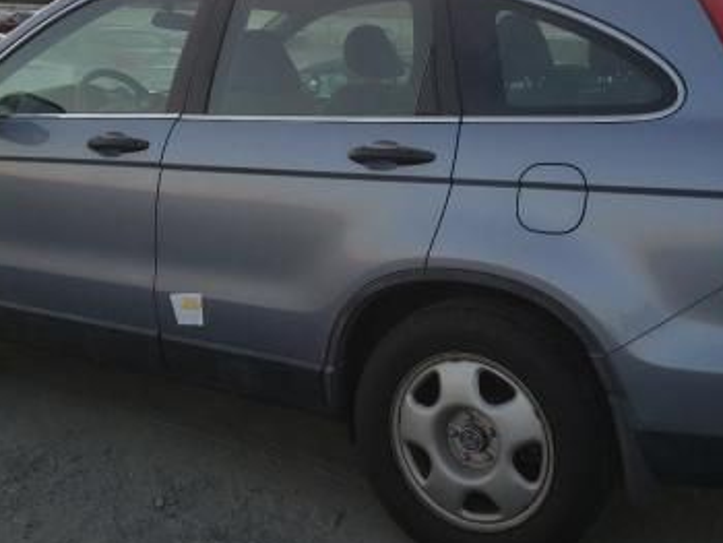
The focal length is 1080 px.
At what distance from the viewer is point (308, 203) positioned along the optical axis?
3.21 m

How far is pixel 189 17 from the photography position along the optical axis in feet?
12.1

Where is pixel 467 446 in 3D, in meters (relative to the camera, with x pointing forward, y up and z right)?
(3.06, -0.49, 0.30)

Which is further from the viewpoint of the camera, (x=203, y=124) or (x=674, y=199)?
(x=203, y=124)

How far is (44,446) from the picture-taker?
4.02 meters

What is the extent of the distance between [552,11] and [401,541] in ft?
5.40

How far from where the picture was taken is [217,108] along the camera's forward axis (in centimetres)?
354

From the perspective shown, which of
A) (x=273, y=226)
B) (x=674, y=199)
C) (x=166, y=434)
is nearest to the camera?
(x=674, y=199)

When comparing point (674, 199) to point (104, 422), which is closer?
point (674, 199)

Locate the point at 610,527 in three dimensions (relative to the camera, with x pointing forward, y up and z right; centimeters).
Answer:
(348, -81, 79)

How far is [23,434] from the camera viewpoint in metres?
4.13

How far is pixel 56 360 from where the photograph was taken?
5010mm

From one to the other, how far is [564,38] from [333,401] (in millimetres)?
1282

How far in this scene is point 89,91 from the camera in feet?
12.9

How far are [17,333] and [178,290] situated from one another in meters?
0.93

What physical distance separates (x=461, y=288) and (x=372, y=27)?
2.88ft

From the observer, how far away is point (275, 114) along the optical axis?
3.40 meters

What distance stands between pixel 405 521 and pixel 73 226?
157 centimetres

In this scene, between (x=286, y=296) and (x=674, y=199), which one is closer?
(x=674, y=199)

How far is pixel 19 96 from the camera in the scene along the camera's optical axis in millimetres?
4106

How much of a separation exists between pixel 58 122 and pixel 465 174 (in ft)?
5.61

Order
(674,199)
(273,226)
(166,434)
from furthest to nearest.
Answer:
(166,434) > (273,226) > (674,199)

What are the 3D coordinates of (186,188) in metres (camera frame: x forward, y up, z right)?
(3.48, 0.27, -0.56)
